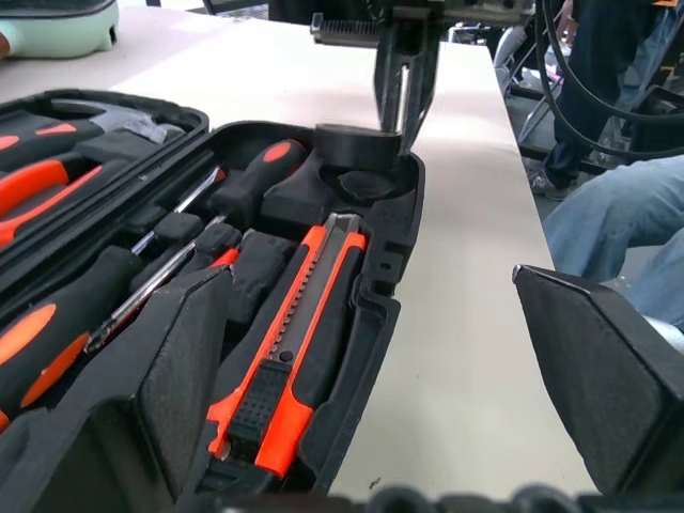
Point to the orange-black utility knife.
300,332

